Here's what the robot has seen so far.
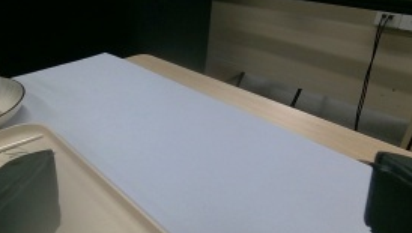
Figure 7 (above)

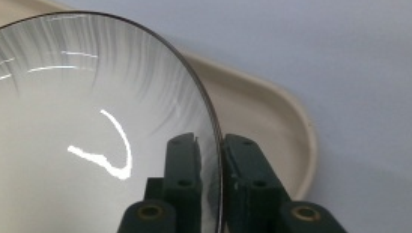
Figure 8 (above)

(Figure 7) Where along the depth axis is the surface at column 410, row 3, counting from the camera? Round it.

About 1.2 m.

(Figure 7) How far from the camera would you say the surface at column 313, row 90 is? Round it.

Roughly 1.6 m from the viewpoint.

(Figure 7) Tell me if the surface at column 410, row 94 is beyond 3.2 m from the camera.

No

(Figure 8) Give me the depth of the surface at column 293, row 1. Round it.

The camera is 0.2 m from the surface at column 293, row 1.

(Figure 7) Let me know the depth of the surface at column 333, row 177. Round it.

0.4 m, roughly.

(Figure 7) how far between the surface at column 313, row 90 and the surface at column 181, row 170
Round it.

~1.4 m

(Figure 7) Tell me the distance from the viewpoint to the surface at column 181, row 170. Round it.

Around 0.4 m.

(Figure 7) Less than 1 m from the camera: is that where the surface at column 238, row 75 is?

No

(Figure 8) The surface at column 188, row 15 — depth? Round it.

Looks like 0.2 m.

